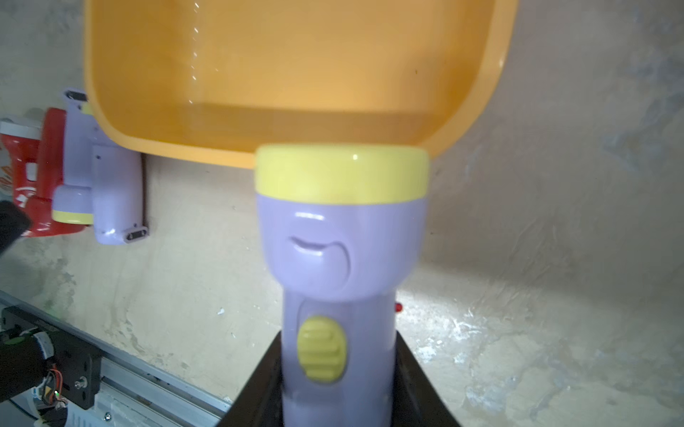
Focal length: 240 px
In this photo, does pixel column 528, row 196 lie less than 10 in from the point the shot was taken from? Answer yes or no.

Yes.

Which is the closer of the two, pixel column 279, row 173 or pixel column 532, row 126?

Pixel column 279, row 173.

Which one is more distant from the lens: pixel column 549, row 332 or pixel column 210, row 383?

Pixel column 210, row 383.

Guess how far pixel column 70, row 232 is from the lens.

10.4 in.

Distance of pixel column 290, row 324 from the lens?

2.6 in.

